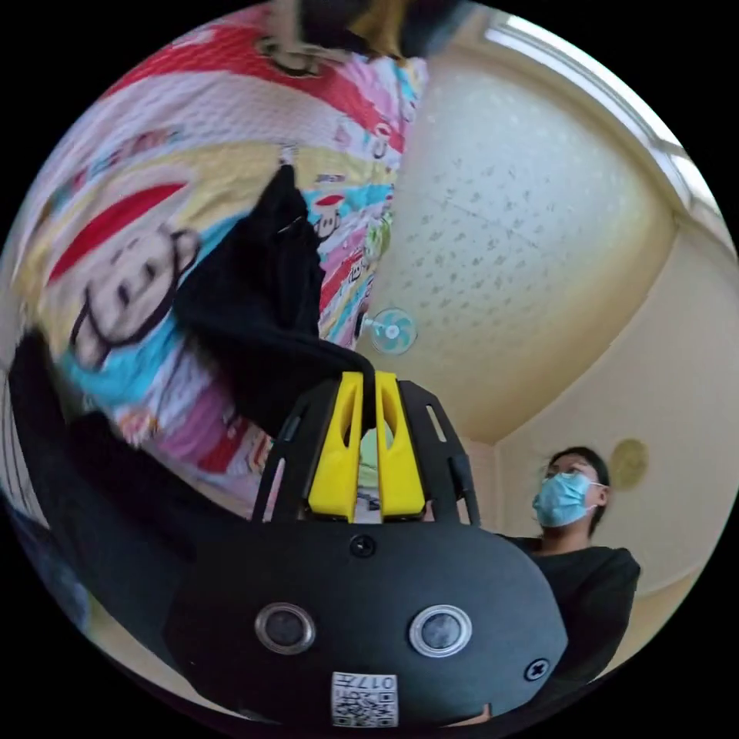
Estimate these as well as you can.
Of the two, point (x=318, y=200) and point (x=397, y=360), which is closest to the camera?
=> point (x=318, y=200)
Of the two, point (x=440, y=374) and point (x=456, y=222), which is closest to the camera?
=> point (x=456, y=222)
Of the two, point (x=410, y=369) and point (x=529, y=346), which is closest to the camera?
=> point (x=529, y=346)
